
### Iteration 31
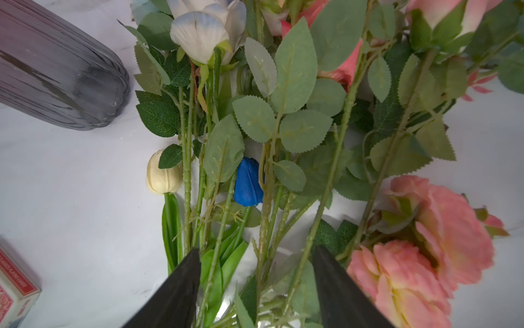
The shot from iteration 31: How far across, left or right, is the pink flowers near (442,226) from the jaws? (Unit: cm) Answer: 11.7 cm to the right

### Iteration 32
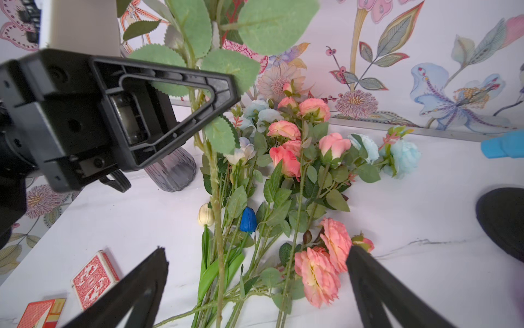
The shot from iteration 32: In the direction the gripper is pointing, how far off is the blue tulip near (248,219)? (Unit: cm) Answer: About 19.6 cm
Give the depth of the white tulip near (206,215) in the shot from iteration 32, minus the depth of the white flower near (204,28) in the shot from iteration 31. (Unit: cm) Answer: 23.7 cm

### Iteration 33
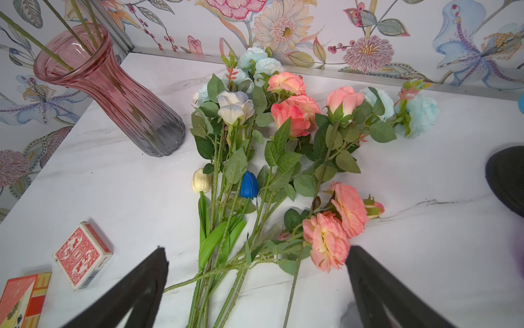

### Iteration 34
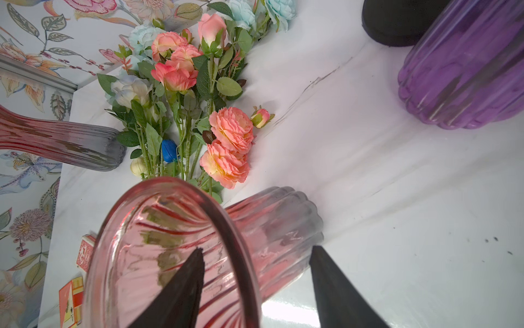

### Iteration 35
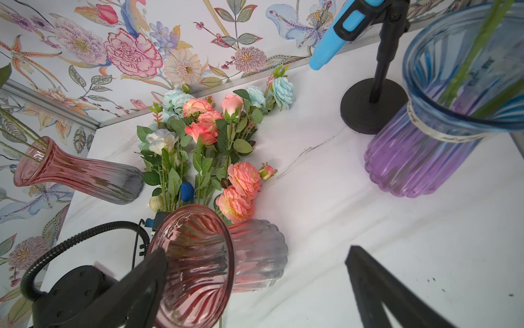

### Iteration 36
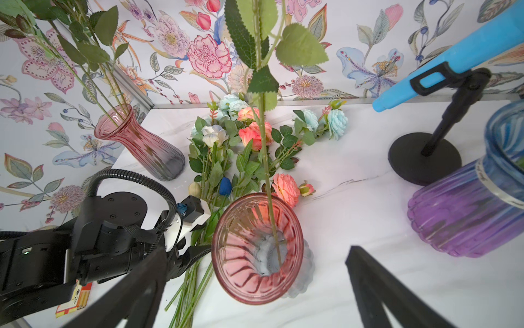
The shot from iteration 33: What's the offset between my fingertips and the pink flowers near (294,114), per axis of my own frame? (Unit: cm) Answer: 6.0 cm to the right, 1.4 cm up and 23.1 cm forward
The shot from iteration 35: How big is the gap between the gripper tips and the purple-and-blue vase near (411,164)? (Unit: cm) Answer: About 24.6 cm
